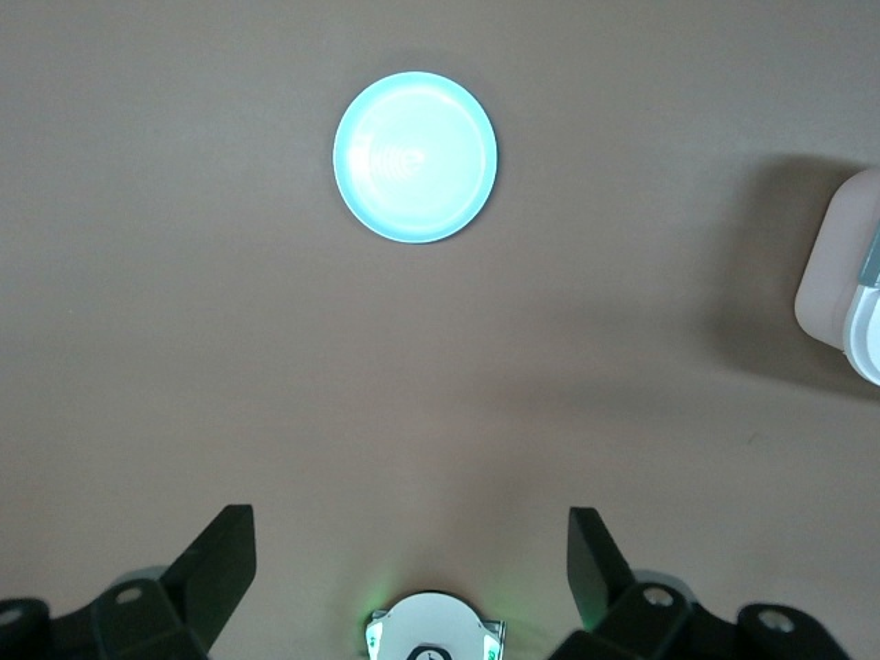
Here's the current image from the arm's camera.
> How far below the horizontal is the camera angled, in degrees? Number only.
78
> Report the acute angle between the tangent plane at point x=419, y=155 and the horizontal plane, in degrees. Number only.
1
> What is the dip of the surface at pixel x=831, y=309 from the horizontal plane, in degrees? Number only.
79
